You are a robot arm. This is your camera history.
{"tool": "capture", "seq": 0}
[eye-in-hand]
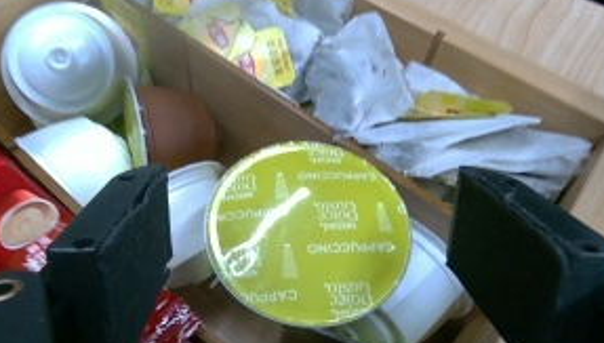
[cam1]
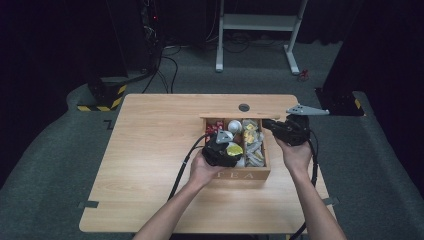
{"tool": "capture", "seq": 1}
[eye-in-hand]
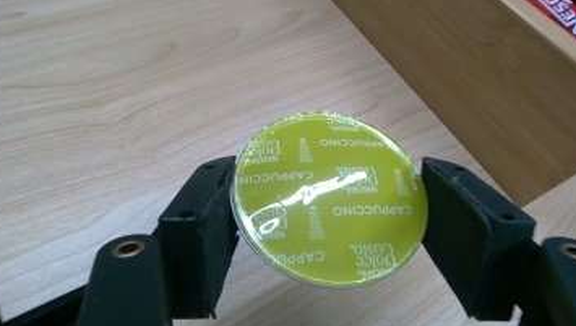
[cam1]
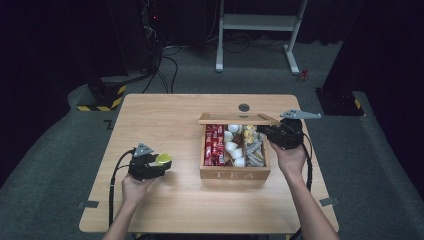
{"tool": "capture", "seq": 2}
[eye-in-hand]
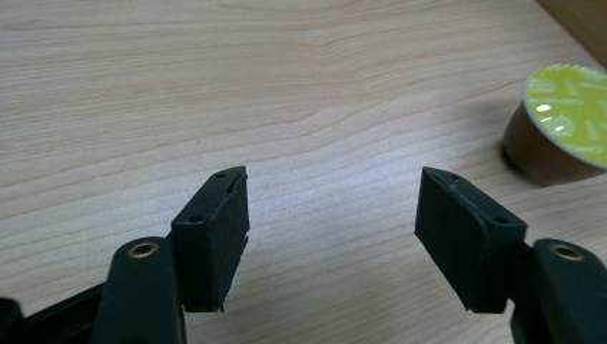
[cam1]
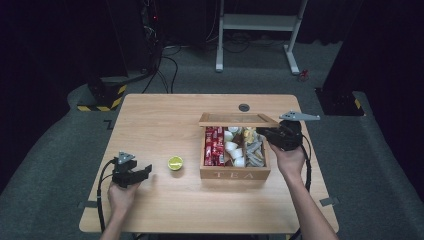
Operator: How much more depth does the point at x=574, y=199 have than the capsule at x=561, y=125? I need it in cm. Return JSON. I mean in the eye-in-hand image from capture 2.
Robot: {"answer_cm": 2.7}
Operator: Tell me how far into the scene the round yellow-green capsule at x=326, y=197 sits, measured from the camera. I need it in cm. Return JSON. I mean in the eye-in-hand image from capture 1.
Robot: {"answer_cm": 8.0}
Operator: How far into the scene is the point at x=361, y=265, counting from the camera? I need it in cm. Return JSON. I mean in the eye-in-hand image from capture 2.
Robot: {"answer_cm": 12.3}
